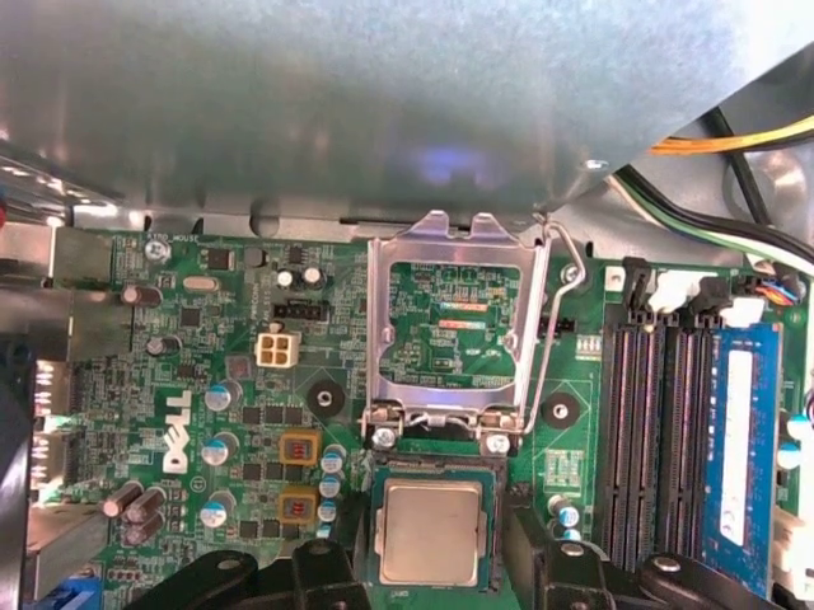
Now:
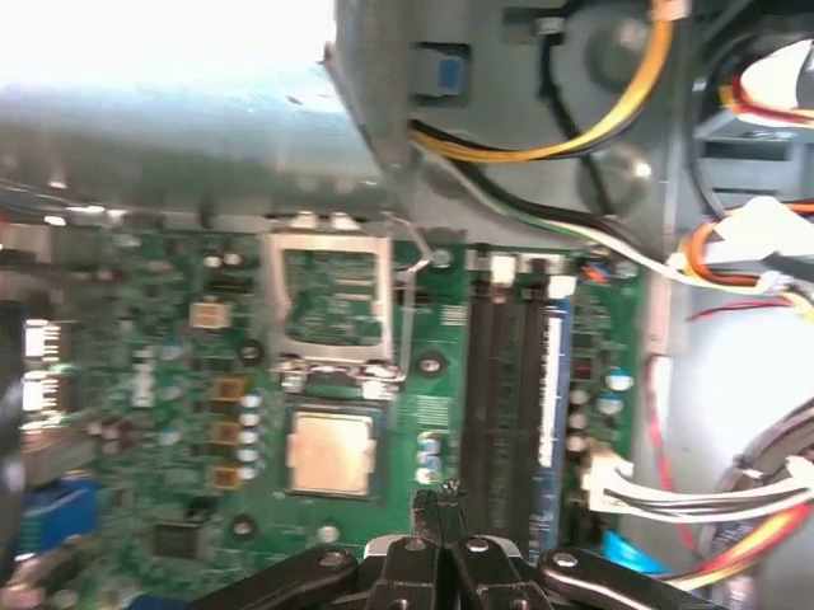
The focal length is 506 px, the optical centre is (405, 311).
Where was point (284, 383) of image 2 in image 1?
[374, 438]
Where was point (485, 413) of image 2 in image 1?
[633, 471]
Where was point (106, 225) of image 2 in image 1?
[124, 229]
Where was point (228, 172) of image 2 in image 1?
[404, 137]
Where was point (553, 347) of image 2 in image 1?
[740, 388]
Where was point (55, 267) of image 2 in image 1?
[58, 284]
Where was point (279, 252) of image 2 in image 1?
[386, 265]
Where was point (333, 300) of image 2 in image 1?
[437, 329]
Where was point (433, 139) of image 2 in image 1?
hidden
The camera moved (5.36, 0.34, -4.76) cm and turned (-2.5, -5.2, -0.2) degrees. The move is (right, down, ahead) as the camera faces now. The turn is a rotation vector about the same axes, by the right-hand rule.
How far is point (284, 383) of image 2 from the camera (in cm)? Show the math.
Same point in image 1: (374, 438)
Lens distortion: small
With the camera's turn undone = (374, 438) rotated by (2.5, 5.2, 0.2) degrees = (420, 415)
Parallax in x = 420 - 284 = 136 px
Pixels from centre = 420 - 405 = 15 px
Depth = (focal length · move right - pixels from centre · move ahead) / parallax = (506 · 5.36 - 15 · (-4.76)) / 136 = (2712.16 - (-71.4)) / 136 = 2783.56 / 136 = 20.5 cm
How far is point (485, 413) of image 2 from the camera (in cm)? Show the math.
Same point in image 1: (633, 471)
Lens distortion: small
With the camera's turn undone = (633, 471) rotated by (2.5, 5.2, 0.2) degrees = (687, 455)
Parallax in x = 687 - 485 = 202 px
Pixels from centre = 687 - 405 = 282 px
Depth = (focal length · move right - pixels from centre · move ahead) / parallax = (506 · 5.36 - 282 · (-4.76)) / 202 = (2712.16 - (-1342.32)) / 202 = 4054.48 / 202 = 20.1 cm
